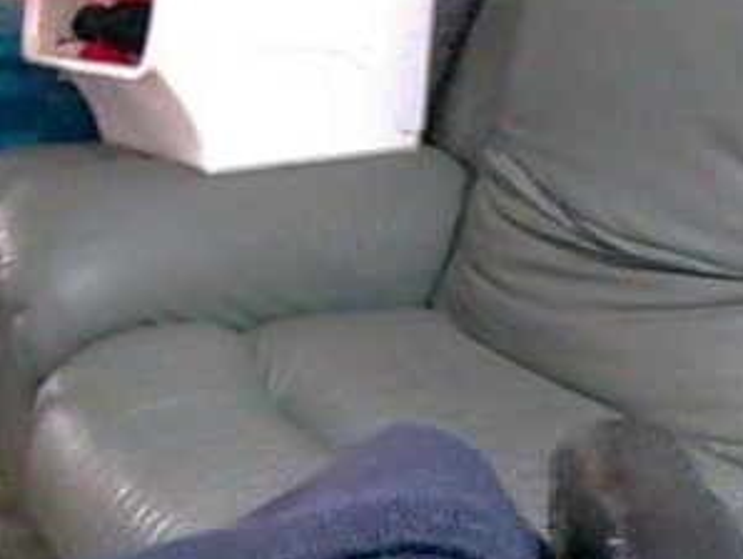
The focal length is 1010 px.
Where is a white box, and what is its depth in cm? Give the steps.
Pixel: (290, 33)
Edges: (26, 11), (426, 47)
Apparent size = √((426 − 26)² + (47 − 11)²) = 402 px
Physical size ≈ 43.9 cm
Distance from the camera = focal length × physical size / apparent size = 1010 × 43.9 / 402 = 110.3 cm
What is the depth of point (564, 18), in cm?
96.9
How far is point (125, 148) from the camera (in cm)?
108.8
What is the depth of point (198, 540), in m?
0.08
